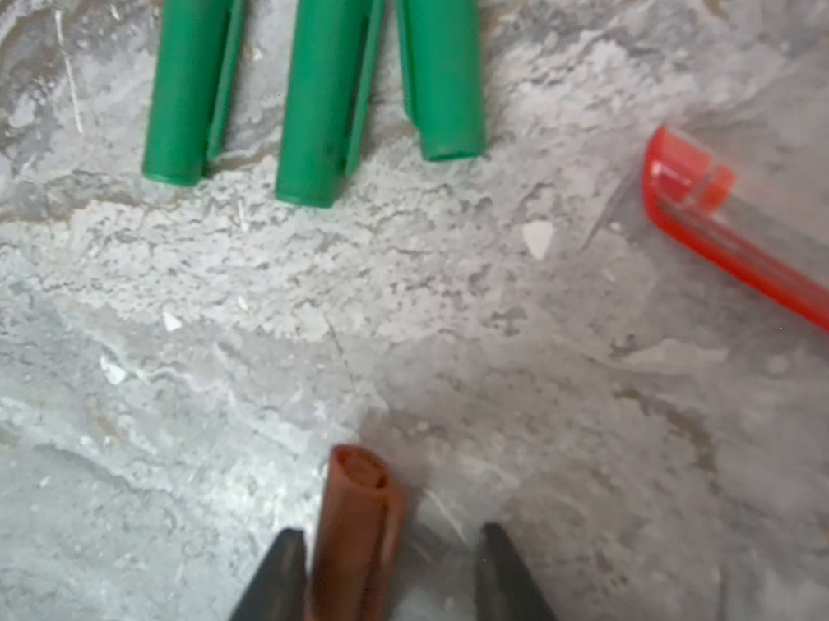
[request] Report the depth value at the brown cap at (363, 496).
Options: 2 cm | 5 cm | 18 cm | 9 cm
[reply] 9 cm
